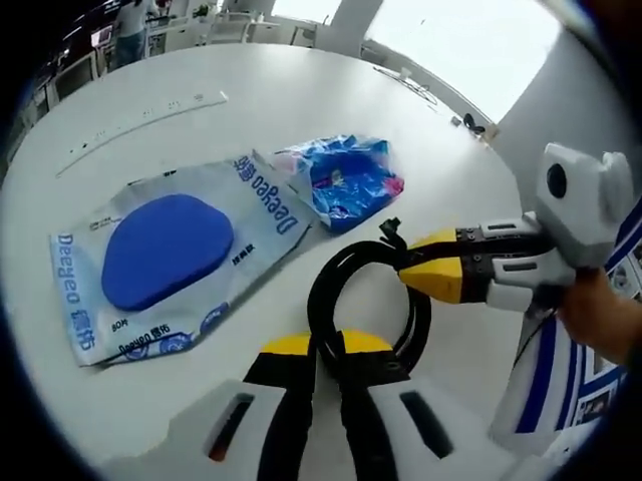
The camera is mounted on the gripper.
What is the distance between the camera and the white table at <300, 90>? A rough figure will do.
Approx. 33 centimeters
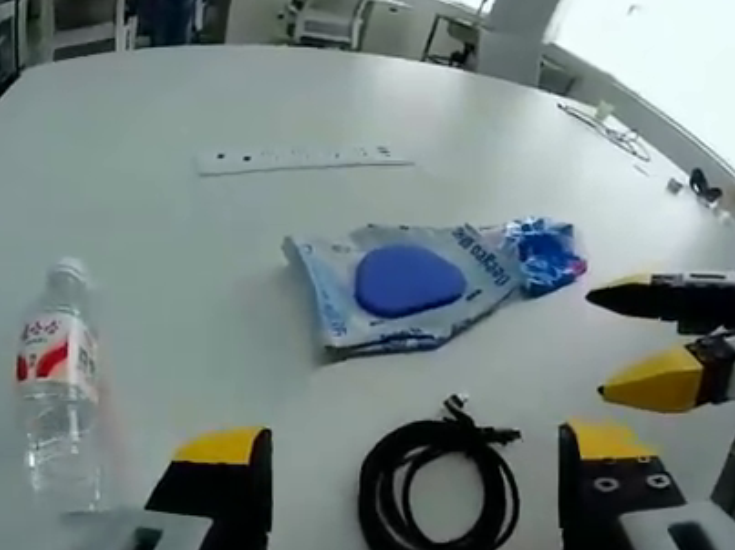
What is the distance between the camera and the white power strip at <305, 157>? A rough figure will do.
Approx. 47 centimeters
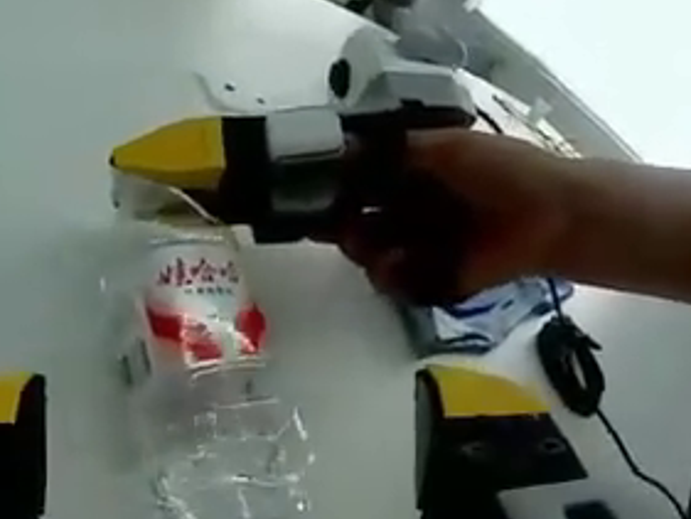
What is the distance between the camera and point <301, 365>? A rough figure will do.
Approx. 28 centimeters
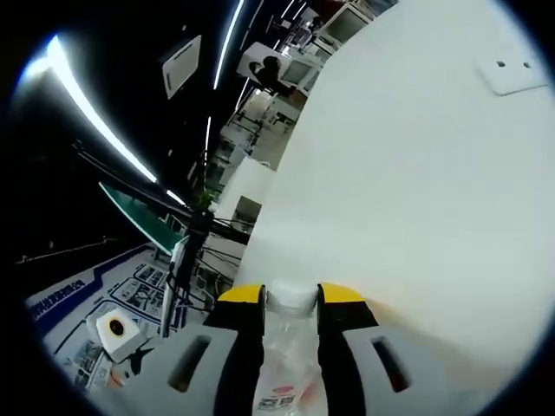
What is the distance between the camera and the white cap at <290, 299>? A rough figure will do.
Approx. 9 centimeters
